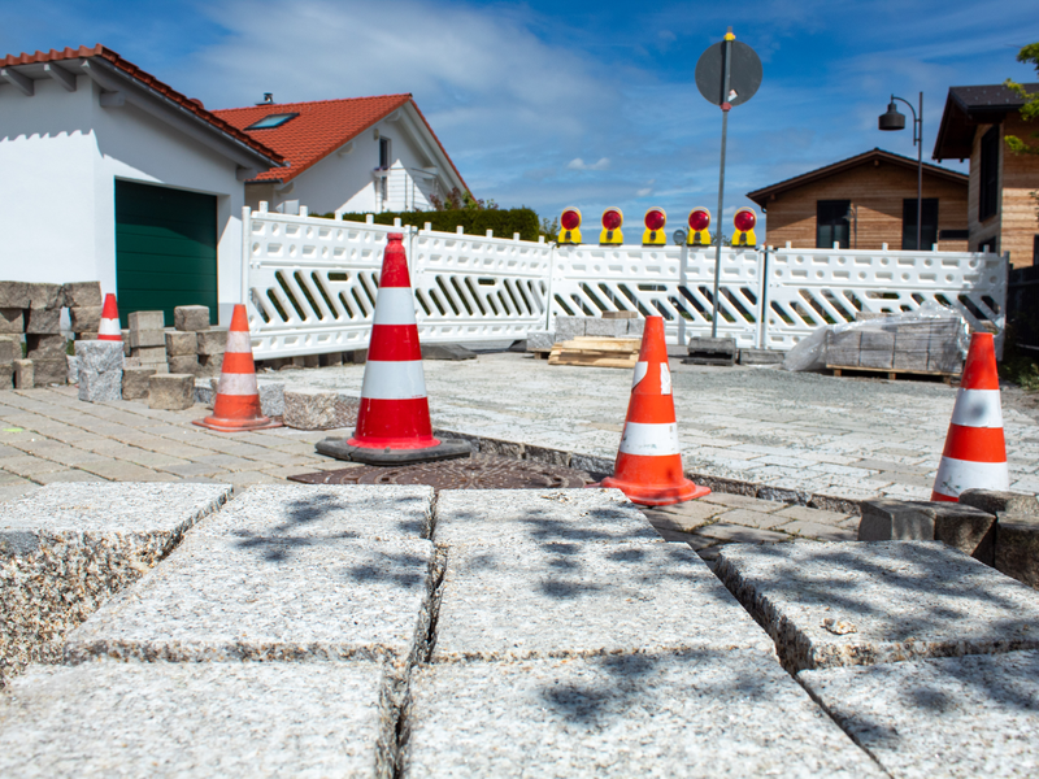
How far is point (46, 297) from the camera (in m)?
7.98
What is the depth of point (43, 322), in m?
7.92
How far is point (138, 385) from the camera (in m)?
6.93
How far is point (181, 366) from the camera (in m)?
8.23
